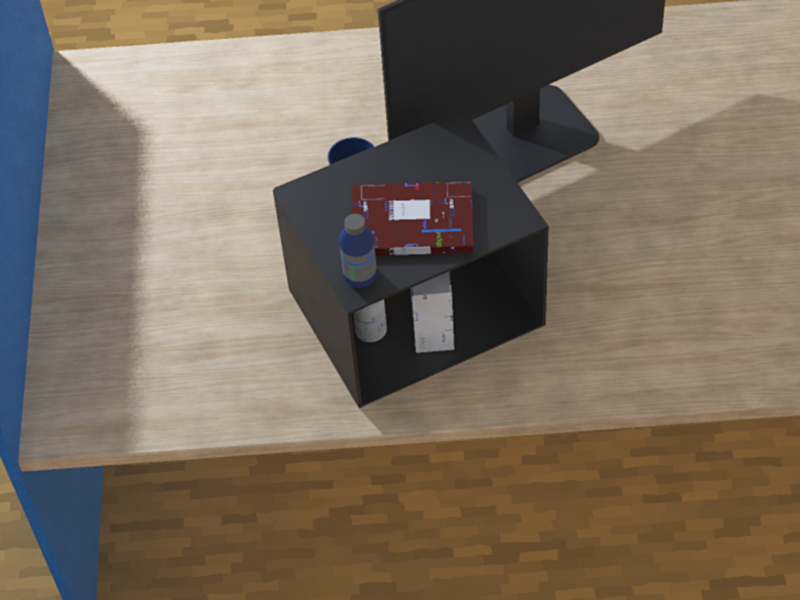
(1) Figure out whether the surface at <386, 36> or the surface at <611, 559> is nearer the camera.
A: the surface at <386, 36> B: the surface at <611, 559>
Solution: A
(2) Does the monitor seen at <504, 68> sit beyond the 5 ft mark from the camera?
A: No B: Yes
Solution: B
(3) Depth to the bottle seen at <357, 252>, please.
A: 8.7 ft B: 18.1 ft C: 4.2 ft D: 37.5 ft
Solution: A
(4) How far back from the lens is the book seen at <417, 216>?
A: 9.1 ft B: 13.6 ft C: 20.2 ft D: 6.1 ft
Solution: A
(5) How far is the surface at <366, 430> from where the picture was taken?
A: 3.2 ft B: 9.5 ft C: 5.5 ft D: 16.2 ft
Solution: B
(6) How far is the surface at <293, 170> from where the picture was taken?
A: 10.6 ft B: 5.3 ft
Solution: A
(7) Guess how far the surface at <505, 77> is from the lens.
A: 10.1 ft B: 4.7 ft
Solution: A
